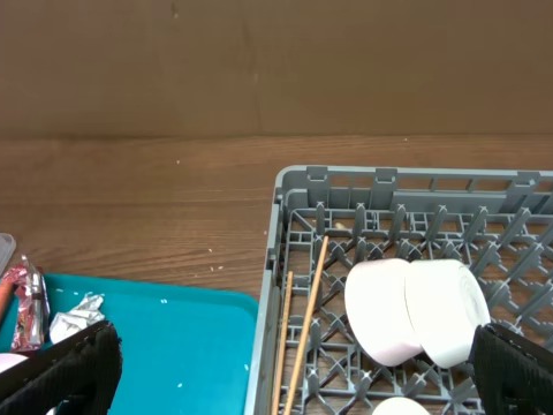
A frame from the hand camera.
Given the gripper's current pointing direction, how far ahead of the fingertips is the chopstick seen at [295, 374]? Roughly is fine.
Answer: 221 mm
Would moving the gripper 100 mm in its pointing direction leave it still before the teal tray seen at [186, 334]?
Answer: yep
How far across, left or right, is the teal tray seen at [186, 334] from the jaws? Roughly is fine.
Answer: left 146 mm
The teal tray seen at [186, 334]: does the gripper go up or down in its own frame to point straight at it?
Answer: down
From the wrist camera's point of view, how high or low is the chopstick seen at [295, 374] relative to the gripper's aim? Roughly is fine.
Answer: down 263 mm
